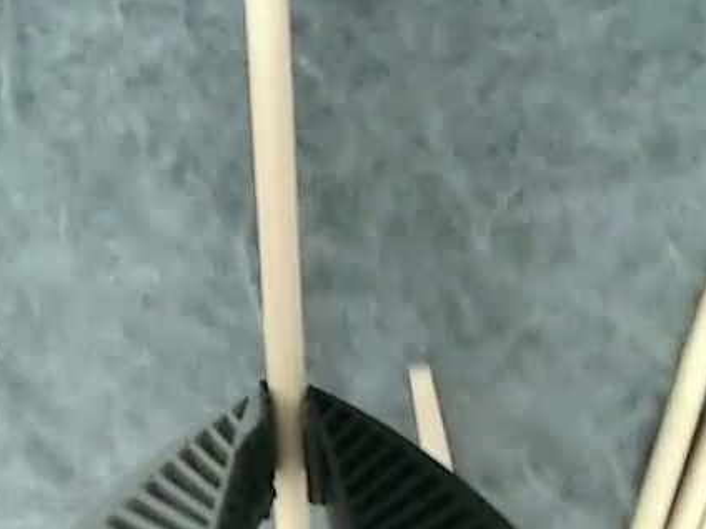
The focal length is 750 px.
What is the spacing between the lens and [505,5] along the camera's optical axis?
0.134 metres

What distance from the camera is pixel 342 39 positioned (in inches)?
5.36

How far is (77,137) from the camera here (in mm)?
142

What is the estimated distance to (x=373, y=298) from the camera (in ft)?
0.473

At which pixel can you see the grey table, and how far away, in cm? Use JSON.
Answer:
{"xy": [32, 132], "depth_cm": 14.2}

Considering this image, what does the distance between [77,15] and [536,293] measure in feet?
0.319

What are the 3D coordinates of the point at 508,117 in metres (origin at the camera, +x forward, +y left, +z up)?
(0.137, -0.028, 0.026)

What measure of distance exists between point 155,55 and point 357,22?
36 millimetres

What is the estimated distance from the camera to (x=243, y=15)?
13.7cm

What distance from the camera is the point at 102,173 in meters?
0.143

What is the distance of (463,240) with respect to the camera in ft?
0.463

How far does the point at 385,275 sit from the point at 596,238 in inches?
1.57

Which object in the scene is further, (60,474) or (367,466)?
(60,474)

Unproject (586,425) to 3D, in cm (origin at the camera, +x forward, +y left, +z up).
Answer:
(14.6, -4.6, -3.2)

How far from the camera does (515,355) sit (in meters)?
0.144

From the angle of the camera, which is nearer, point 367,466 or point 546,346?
point 367,466

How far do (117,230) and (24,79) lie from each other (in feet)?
0.102
